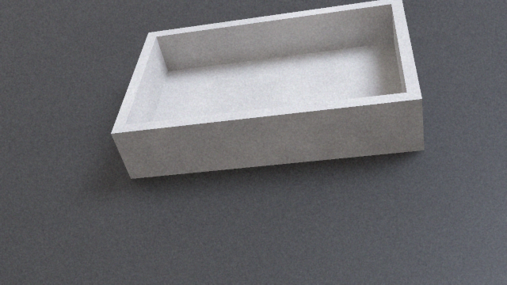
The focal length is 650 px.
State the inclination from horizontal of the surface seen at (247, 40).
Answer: 90 deg
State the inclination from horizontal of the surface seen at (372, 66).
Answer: 0 deg
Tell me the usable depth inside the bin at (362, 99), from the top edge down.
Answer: 19 millimeters
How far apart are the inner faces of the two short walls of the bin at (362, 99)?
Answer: 105 millimeters
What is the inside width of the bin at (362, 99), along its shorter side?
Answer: 63 millimeters
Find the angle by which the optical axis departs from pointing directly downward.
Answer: 51 deg
